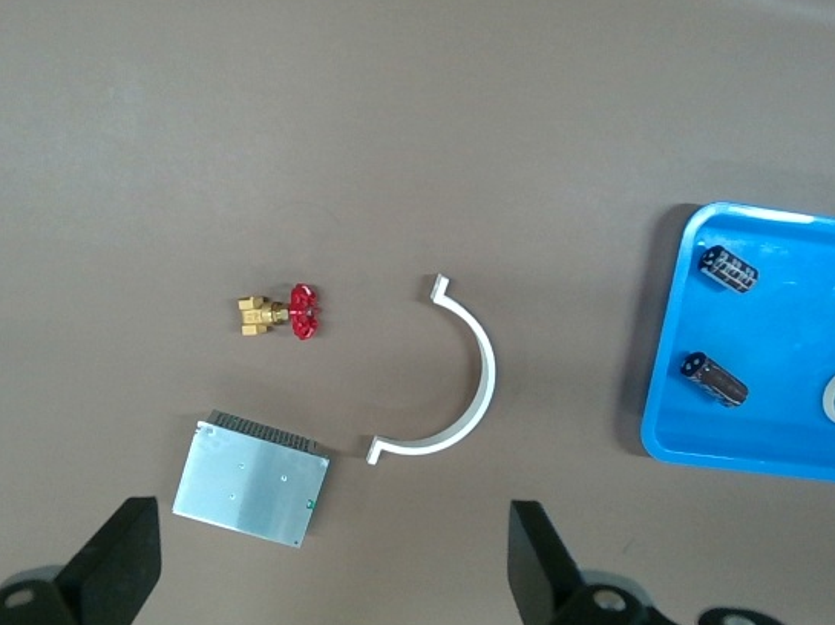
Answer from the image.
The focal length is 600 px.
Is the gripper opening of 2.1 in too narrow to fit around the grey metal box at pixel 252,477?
Yes

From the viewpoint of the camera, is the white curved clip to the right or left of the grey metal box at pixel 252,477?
Right

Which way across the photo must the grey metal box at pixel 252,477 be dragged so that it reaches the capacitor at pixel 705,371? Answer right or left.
Right

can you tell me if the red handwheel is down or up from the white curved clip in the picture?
Up

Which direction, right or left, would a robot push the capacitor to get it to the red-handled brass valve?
Left

